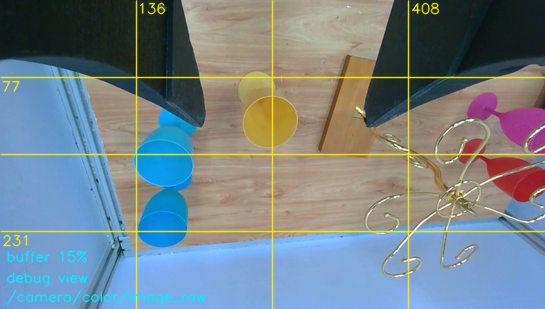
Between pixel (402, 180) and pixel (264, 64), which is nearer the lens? Pixel (264, 64).
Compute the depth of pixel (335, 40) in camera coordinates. ~52.6cm.
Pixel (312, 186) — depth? ~68.7cm.
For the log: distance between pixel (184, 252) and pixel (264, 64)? ~53.0cm.
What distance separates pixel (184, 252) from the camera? ~73.7cm.
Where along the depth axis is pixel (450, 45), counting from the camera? ~7.8cm.
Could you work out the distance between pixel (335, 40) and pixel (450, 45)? ~49.1cm.
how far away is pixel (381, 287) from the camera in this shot ~67.5cm.
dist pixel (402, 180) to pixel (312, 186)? ~24.4cm.
